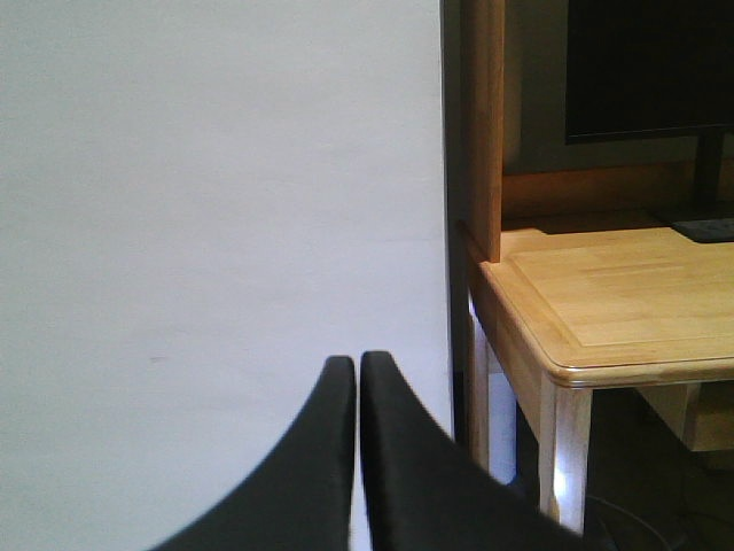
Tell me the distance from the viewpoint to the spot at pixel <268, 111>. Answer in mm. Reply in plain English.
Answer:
The distance between the lens and the spot at pixel <268, 111> is 781 mm.
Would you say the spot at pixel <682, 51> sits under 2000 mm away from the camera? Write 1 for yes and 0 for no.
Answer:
1
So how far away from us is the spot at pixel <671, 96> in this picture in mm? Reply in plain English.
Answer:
The camera is separated from the spot at pixel <671, 96> by 841 mm.
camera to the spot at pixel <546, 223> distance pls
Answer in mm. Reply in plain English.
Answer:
From where the picture was taken, the spot at pixel <546, 223> is about 1011 mm away.
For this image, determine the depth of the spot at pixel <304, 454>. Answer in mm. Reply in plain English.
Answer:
The spot at pixel <304, 454> appears at a camera distance of 81 mm.
